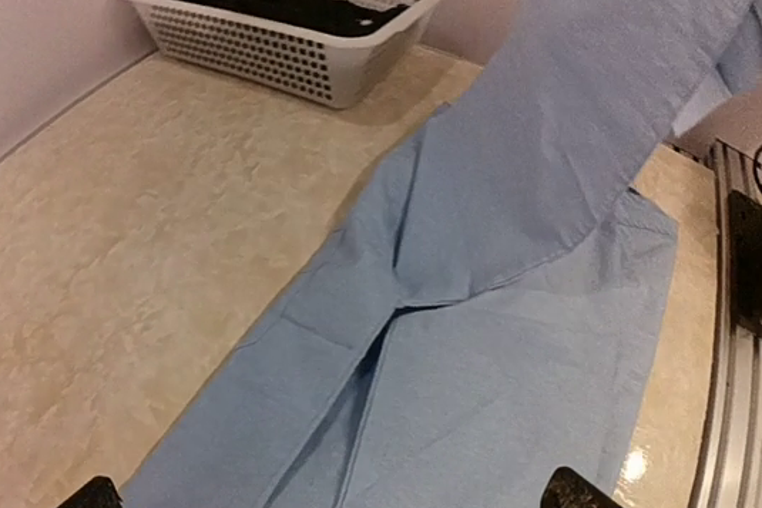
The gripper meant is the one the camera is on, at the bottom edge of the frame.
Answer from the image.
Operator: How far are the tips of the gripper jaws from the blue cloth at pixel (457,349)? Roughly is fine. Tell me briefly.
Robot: Estimated at 23 cm.
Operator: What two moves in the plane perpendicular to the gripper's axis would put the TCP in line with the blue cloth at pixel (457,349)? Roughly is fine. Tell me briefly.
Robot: It's 8 cm to the right and 10 cm down.
